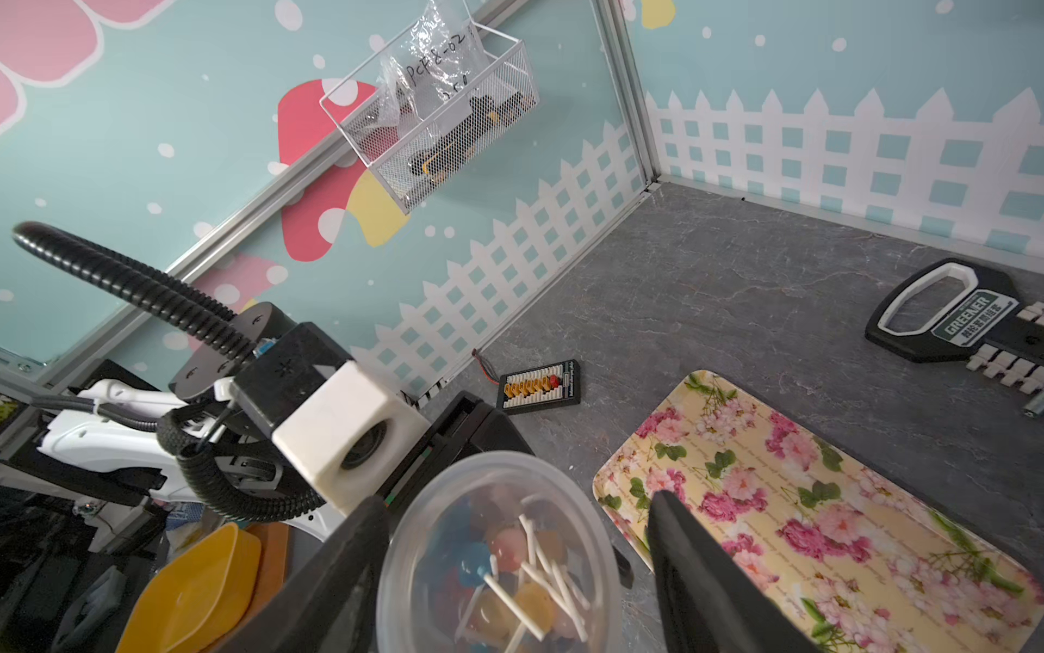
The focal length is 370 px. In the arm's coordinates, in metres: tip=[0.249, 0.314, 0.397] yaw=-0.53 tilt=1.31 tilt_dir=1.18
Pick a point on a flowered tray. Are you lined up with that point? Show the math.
Flowered tray: pixel (882, 579)
Going straight down, the gripper lands at: (516, 525)
Gap right in the picture ≈ 0.155 m
Gap up in the picture ≈ 0.052 m (measured parallel to the ground, though from here the point appears below the landing spot)
Picture right, in the arm's axes = (cos(yaw), sin(yaw)) = (cos(-0.53), sin(-0.53)) = (0.863, -0.506)
Picture up, in the arm's axes = (-sin(yaw), cos(yaw)) = (0.506, 0.863)
Move = gap right × picture right + gap up × picture up = 0.155 × (0.863, -0.506) + 0.052 × (0.506, 0.863) = (0.160, -0.034) m
Goal = tip + move = (0.249, 0.314) + (0.160, -0.034) = (0.409, 0.280) m
Distance to move = √(0.160² + (-0.034)²) = 0.164 m
Lined up (within 0.02 m)? 0.164 ≥ 0.02, so no
